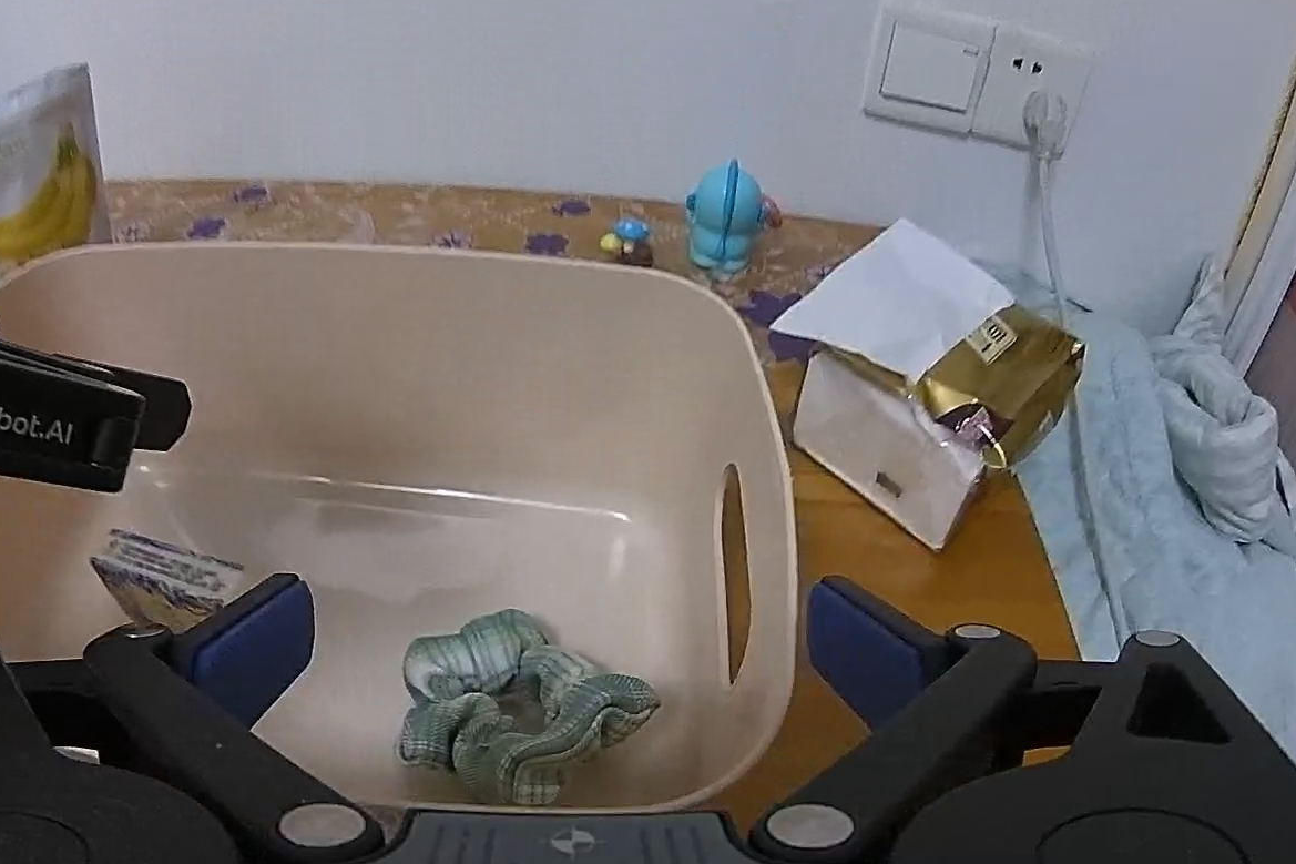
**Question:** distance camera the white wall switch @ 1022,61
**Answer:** Approximately 508 mm

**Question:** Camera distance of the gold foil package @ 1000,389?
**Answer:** Approximately 345 mm

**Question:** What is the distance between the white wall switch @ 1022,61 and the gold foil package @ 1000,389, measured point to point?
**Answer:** Approximately 321 mm

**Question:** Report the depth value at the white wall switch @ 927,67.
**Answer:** Approximately 522 mm

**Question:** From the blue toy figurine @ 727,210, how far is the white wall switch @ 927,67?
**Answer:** Approximately 199 mm

